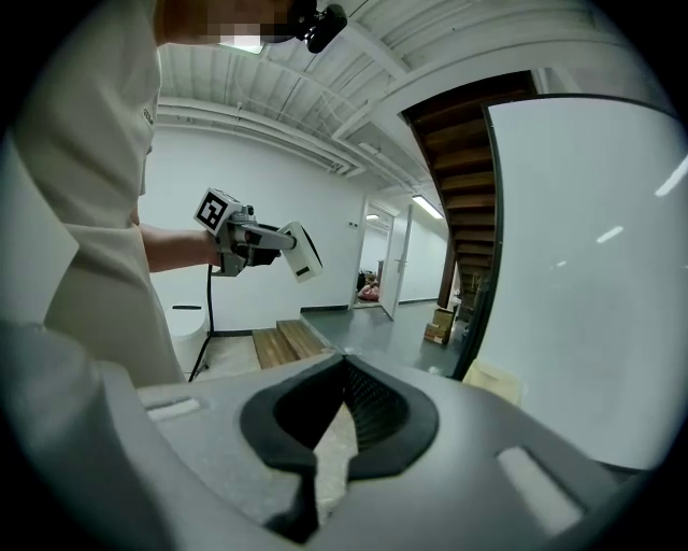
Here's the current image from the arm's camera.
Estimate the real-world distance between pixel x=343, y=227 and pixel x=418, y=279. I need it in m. I get 2.522 m.
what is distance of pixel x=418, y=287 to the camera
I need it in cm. Its depth is about 403.1 cm.
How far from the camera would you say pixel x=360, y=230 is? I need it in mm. Looks like 2848 mm.
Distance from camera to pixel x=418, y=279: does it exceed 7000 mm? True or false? False
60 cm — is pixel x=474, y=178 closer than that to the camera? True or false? False
